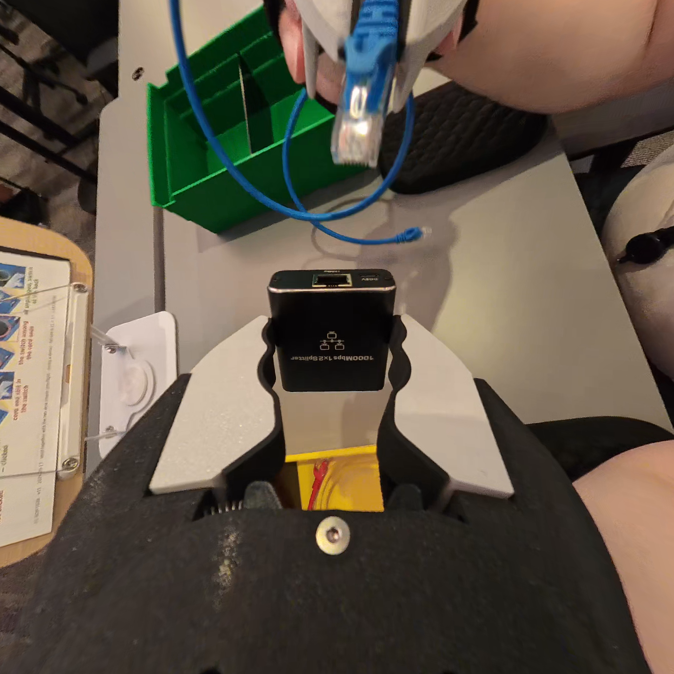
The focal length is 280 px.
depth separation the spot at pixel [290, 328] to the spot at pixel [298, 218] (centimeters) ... 15
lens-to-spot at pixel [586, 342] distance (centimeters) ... 28
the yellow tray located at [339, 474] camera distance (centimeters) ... 33
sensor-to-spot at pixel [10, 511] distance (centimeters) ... 25
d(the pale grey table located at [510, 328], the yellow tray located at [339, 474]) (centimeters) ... 25
